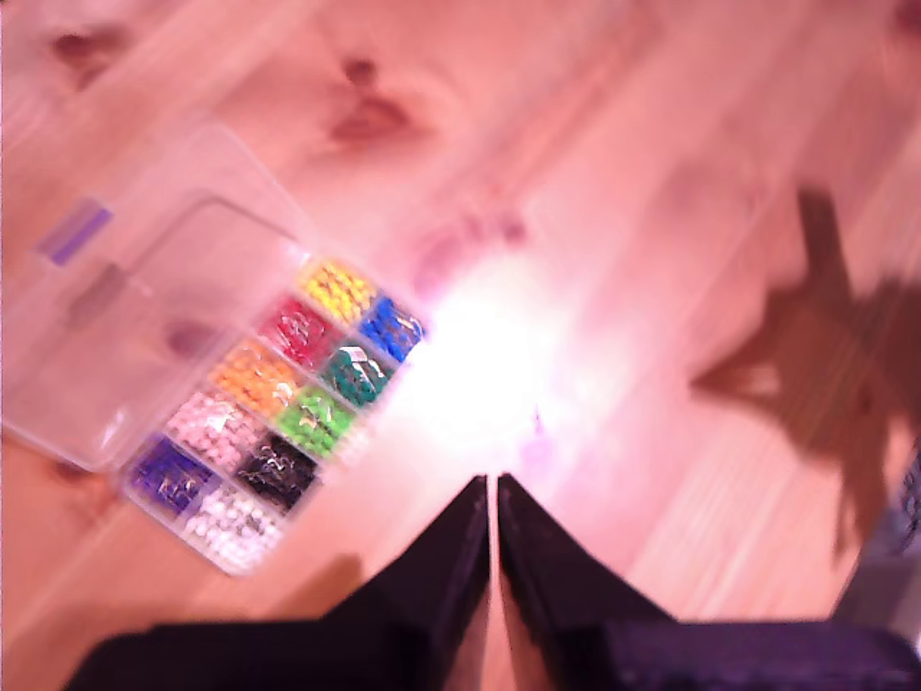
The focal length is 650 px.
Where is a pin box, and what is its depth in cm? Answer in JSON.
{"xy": [203, 360], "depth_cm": 26.6}
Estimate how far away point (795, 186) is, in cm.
33.8
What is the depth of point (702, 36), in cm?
35.0
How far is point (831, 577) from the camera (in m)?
0.294
